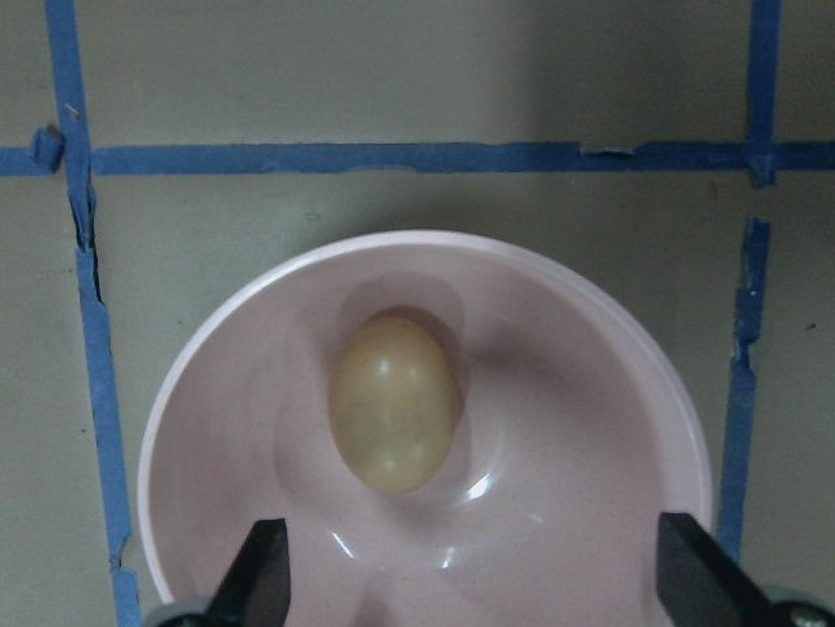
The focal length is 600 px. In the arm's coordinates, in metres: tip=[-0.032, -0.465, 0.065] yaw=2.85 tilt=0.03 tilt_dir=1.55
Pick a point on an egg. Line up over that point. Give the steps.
Egg: at (395, 399)
Where the gripper would land: (455, 451)
Gap right in the picture ≈ -0.019 m
Gap up in the picture ≈ 0.029 m
Picture right, in the arm's axes = (cos(yaw), sin(yaw)) = (cos(2.85), sin(2.85)) = (-0.958, 0.287)
Picture up, in the arm's axes = (-sin(yaw), cos(yaw)) = (-0.287, -0.958)
Move = gap right × picture right + gap up × picture up = -0.019 × (-0.958, 0.287) + 0.029 × (-0.287, -0.958) = (0.010, -0.033) m
Goal = tip + move = (-0.032, -0.465) + (0.010, -0.033) = (-0.022, -0.498) m
Length of the move = √(0.010² + (-0.033)²) = 0.034 m
Lined up already (within 0.02 m)? 0.034 ≥ 0.02, so no
